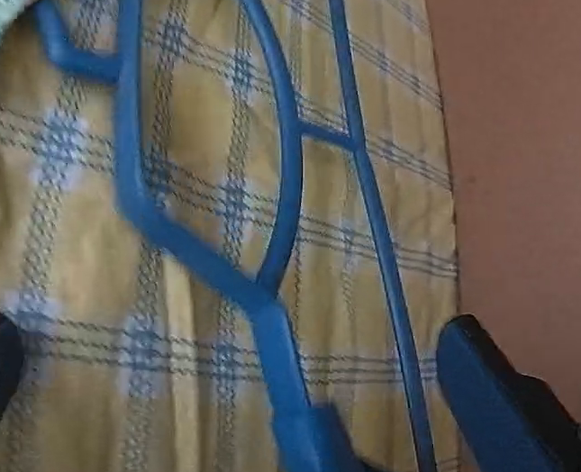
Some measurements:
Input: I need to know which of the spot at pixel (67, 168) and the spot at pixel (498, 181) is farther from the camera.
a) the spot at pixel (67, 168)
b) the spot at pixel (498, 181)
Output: b
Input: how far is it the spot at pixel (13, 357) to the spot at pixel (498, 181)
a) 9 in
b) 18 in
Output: a
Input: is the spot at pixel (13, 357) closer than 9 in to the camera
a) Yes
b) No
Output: a
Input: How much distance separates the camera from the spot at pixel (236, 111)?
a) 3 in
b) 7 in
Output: b
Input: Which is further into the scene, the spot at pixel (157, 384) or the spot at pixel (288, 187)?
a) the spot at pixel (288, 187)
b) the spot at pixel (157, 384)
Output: a
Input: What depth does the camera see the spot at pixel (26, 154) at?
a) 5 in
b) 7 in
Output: a
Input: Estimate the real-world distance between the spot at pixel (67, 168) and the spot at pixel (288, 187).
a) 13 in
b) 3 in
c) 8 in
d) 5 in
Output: b
